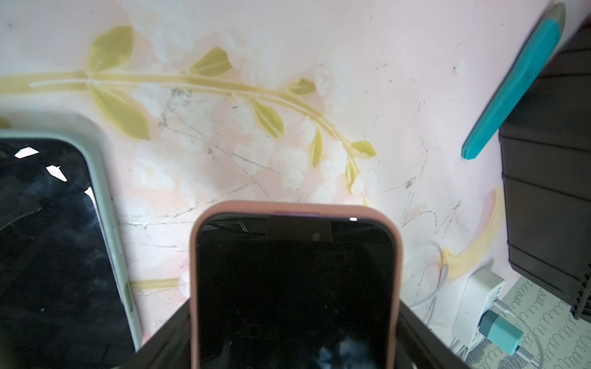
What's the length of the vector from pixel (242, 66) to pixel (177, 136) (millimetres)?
Approximately 54 mm.
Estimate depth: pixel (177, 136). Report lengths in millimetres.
120 mm.
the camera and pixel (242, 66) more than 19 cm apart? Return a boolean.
false
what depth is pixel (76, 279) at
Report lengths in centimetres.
Somewhere near 11.6 cm.
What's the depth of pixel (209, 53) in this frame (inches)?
4.5 in, roughly.
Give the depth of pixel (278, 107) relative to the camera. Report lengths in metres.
Estimated at 0.138 m.
